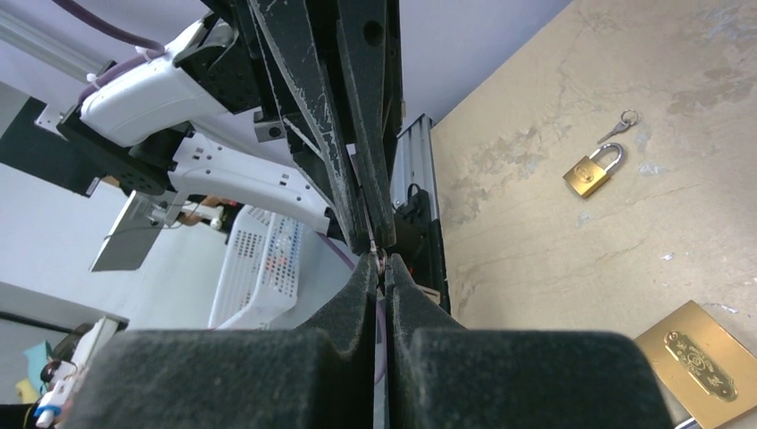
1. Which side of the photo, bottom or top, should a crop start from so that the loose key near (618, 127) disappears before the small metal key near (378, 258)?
top
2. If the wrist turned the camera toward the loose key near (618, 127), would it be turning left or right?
right
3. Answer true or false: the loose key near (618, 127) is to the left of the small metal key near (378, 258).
false
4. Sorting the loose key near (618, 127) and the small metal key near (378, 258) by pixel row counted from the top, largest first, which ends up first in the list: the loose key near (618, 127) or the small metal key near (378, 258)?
the small metal key
